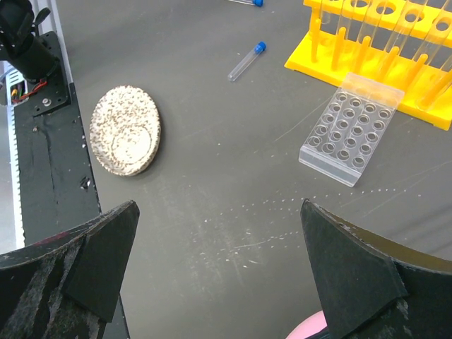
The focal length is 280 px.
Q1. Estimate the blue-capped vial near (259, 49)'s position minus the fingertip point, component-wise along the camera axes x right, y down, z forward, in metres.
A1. [0.058, -0.217, 0.293]

